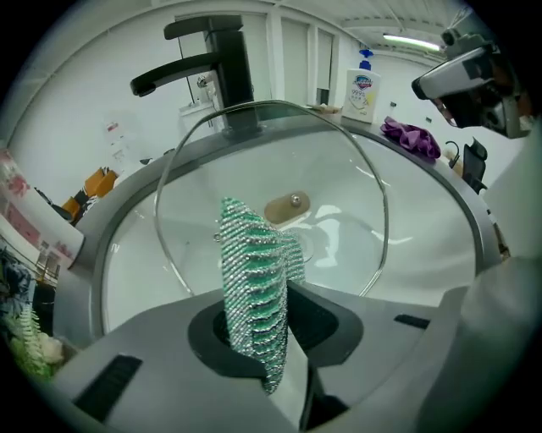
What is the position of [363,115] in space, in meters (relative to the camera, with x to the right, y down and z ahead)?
(0.254, -0.277, 0.241)

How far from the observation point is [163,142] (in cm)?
163.0

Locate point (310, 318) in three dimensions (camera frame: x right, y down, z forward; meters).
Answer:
(0.028, 0.070, 0.073)

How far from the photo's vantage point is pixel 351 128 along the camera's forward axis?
0.699 feet

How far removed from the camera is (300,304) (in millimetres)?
77

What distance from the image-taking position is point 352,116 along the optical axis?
0.260m

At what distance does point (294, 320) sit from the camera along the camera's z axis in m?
0.080

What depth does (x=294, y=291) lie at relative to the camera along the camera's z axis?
7.9cm

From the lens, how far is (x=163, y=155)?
174.6 centimetres

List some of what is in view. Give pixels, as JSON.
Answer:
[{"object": "lid", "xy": [347, 161]}, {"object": "black faucet", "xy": [208, 68]}]

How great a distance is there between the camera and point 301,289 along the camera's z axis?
0.256 ft
